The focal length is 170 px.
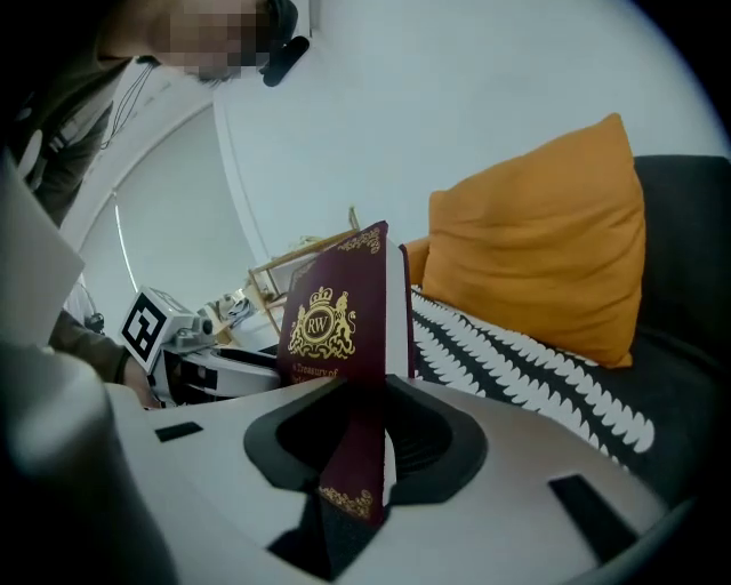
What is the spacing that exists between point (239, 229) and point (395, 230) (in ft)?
4.135

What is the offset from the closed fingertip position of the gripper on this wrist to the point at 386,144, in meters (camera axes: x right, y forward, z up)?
(0.145, 0.848, 1.057)

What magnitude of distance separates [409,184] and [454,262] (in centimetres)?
94.0

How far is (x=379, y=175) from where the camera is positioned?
3.584ft

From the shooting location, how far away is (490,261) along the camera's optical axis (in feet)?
0.933

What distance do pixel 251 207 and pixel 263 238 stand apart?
253 mm

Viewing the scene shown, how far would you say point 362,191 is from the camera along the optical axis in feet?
3.855

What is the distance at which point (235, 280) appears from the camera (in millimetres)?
1295

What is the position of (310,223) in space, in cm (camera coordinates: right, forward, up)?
(-41.1, 118.2, 50.8)

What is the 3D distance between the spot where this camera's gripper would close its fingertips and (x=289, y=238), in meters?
1.298

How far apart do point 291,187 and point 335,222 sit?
1.357 ft

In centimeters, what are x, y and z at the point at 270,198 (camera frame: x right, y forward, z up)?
(-70.3, 107.7, 69.1)

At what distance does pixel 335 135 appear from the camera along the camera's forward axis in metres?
1.017

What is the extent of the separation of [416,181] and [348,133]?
65.3 centimetres

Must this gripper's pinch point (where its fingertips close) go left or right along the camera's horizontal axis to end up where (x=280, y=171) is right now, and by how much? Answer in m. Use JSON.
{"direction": "left", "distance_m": 0.620}

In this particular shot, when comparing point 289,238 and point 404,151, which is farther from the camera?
point 289,238

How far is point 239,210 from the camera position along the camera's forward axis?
41.51 inches

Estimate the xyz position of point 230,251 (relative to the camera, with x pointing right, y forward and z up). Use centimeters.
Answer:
(-115.6, 122.5, 34.5)

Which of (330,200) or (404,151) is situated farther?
(330,200)

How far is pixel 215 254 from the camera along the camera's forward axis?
1.205 metres

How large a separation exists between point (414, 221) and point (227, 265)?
156.8 centimetres

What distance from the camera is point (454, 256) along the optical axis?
0.369 metres

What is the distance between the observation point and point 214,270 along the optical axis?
123.9cm
